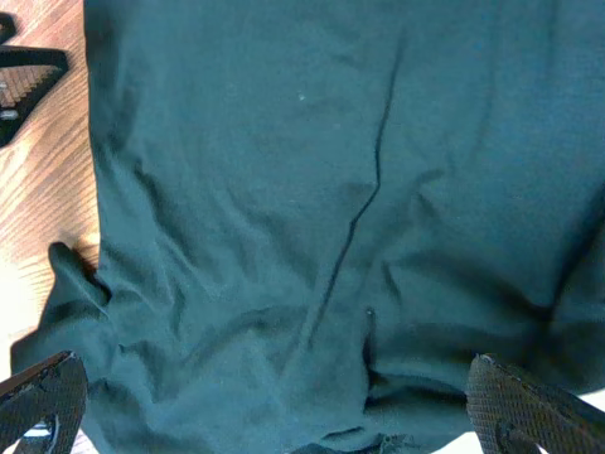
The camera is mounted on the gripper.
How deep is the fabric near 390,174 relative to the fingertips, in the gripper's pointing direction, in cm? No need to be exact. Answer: About 19 cm.
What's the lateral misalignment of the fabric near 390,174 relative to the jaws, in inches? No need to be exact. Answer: 3 in to the right, roughly.
